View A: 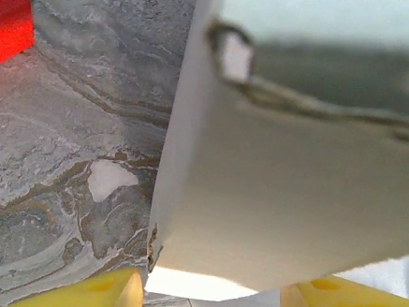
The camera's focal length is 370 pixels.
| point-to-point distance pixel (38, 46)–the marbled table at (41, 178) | 7 cm |
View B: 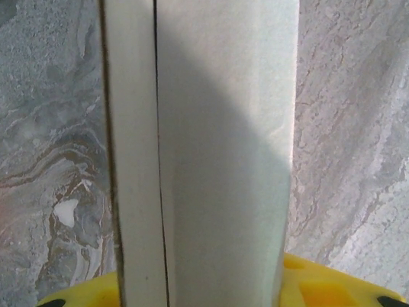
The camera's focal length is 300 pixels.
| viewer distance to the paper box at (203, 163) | 6 cm |
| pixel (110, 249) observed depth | 22 cm |
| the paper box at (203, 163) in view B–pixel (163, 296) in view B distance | 3 cm |
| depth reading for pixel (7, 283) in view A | 14 cm |
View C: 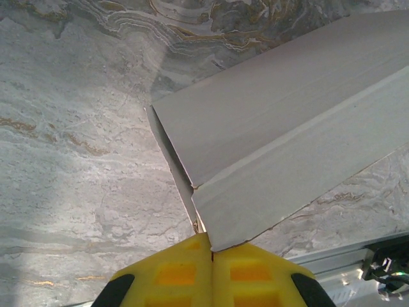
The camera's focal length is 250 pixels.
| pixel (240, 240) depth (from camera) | 8 cm |
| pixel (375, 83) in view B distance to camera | 17 cm |
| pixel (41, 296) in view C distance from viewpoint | 24 cm |
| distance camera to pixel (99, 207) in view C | 22 cm |
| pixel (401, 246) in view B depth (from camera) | 18 cm |
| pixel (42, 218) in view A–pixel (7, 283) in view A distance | 3 cm |
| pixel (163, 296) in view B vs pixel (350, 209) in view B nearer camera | pixel (163, 296) in view B |
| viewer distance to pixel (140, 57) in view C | 19 cm |
